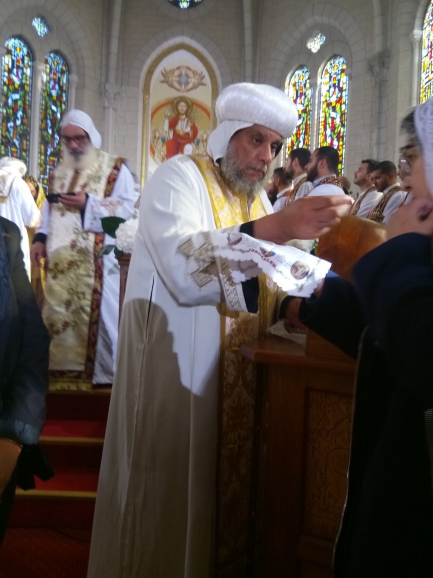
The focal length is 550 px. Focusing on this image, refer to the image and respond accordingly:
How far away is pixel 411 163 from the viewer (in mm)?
1181

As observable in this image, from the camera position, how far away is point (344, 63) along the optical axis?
43.4 ft

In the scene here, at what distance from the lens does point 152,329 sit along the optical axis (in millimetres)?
2039

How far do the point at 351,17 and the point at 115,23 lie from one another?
610cm

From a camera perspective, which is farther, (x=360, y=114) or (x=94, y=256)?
(x=360, y=114)

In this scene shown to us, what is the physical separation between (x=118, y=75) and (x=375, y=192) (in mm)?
10223

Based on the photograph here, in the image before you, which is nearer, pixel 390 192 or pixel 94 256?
pixel 94 256

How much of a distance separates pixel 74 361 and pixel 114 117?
1202 cm

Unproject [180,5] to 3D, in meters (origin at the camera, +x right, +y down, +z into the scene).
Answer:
(-1.00, -7.79, 15.19)

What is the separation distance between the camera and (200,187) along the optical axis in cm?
215

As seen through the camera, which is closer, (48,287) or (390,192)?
(48,287)

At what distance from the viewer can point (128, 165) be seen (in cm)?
454

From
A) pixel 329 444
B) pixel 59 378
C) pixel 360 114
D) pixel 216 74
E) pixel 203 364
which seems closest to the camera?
pixel 329 444

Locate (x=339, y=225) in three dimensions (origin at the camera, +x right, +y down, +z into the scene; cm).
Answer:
(38, -20, 171)

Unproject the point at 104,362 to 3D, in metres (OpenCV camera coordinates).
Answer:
(-0.85, 0.56, 4.20)

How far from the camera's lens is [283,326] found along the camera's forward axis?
2.21 meters

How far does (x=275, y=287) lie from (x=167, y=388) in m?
0.61

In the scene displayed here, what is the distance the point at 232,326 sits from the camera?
2.12 m

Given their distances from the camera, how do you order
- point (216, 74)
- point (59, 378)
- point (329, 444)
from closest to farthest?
point (329, 444) → point (59, 378) → point (216, 74)

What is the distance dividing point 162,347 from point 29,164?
12.6 m

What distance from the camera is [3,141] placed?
12.8 metres

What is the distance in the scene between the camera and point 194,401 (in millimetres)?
1967

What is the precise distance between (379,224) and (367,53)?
39.4ft
